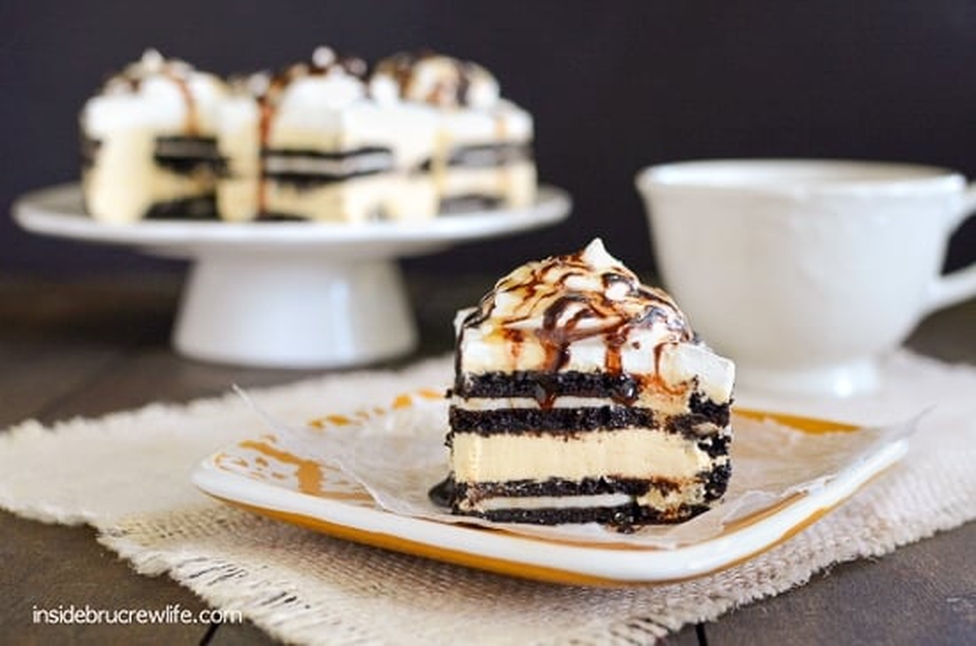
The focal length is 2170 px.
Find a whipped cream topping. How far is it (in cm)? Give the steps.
Position in the image: (588, 329)
Edges: (464, 311), (733, 368)
Size in pixels = sqrt((733 - 464)**2 + (368 - 311)**2) = 275 px
Actual size ~ 7.1 cm
Depth = focal length * actual size / size in pixels = 2170 * 7.1 / 275 = 56.0 cm
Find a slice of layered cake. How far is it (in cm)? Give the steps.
Position in the image: (584, 400)
Edges: (456, 350), (730, 467)
Size in pixels = sqrt((730 - 456)**2 + (467 - 350)**2) = 298 px
Actual size ~ 7.7 cm
Depth = focal length * actual size / size in pixels = 2170 * 7.7 / 298 = 56.1 cm
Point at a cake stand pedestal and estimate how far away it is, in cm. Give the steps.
Position in the image: (293, 311)
Edges: (180, 309), (412, 316)
Size in pixels = sqrt((412 - 180)**2 + (316 - 309)**2) = 232 px
Actual size ~ 8.9 cm
Depth = focal length * actual size / size in pixels = 2170 * 8.9 / 232 = 83.2 cm
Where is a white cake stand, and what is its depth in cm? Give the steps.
Position in the image: (286, 275)
Edges: (15, 217), (563, 217)
Size in pixels = 563 - 15 = 548 px
Actual size ~ 20.9 cm
Depth = focal length * actual size / size in pixels = 2170 * 20.9 / 548 = 82.8 cm
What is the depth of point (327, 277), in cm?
83.0
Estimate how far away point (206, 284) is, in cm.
84.0
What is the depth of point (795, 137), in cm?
97.4
